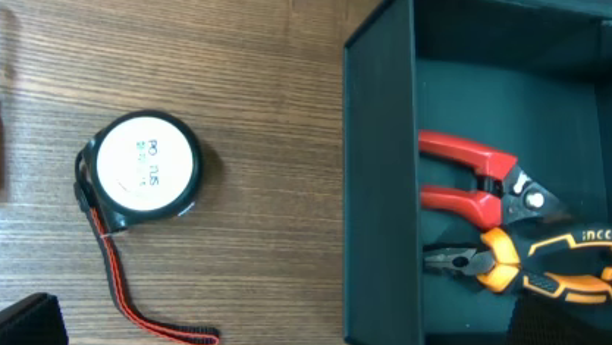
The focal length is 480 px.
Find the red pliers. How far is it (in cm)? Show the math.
Location: (510, 198)
Endpoints: (475, 223), (499, 151)
Size in pixels = sqrt((499 - 475)^2 + (223 - 151)^2) = 76 px
True size ≈ 4.7 cm
Distance = focal length * true size / size in pixels = 480 * 4.7 / 76 = 29.7 cm
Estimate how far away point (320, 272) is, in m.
0.272
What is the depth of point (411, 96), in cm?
21.9
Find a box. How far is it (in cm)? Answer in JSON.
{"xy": [529, 50], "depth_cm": 29.7}
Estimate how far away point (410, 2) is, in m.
0.228
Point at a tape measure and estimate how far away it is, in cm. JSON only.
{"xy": [137, 163], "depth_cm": 22.4}
